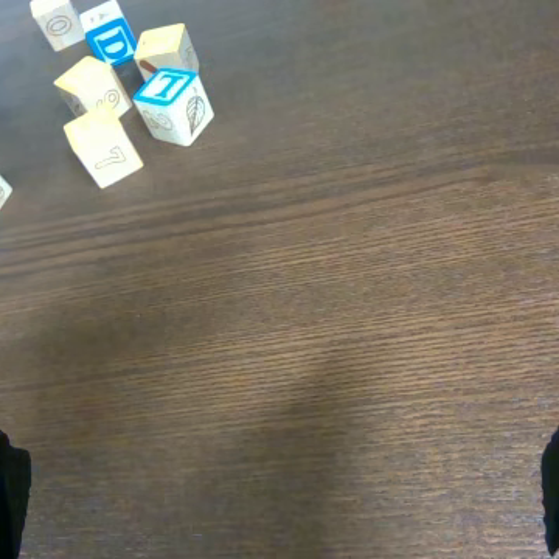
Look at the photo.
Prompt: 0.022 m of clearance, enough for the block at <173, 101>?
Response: Nope.

